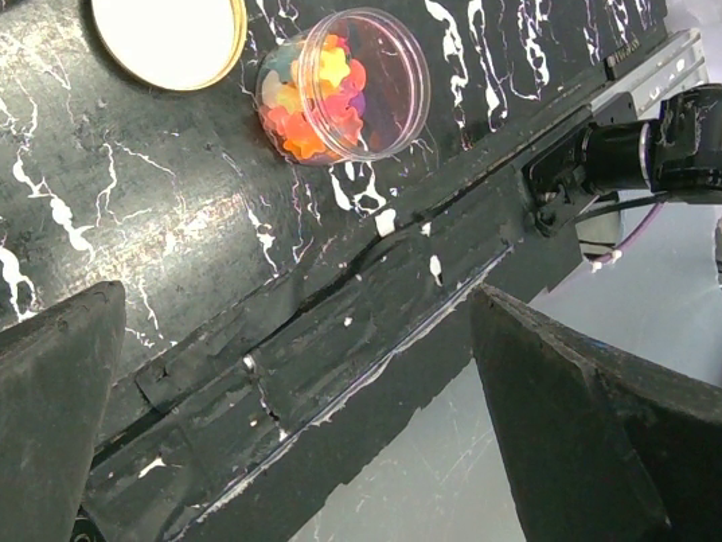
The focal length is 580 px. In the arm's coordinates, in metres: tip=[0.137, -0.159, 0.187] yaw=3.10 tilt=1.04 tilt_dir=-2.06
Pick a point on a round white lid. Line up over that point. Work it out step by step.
Round white lid: pixel (170, 14)
Where the gripper would land: (90, 262)
Gap right in the picture ≈ 0.039 m
Gap up in the picture ≈ 0.132 m
Picture right, in the arm's axes = (cos(yaw), sin(yaw)) = (cos(3.10), sin(3.10)) = (-0.999, 0.042)
Picture up, in the arm's axes = (-sin(yaw), cos(yaw)) = (-0.042, -0.999)
Move = gap right × picture right + gap up × picture up = 0.039 × (-0.999, 0.042) + 0.132 × (-0.042, -0.999) = (-0.045, -0.130) m
Goal = tip + move = (0.137, -0.159) + (-0.045, -0.130) = (0.092, -0.289) m
Distance to move = √((-0.045)² + (-0.130)²) = 0.138 m
Already lined up (within 0.02 m)? 0.138 ≥ 0.02, so no
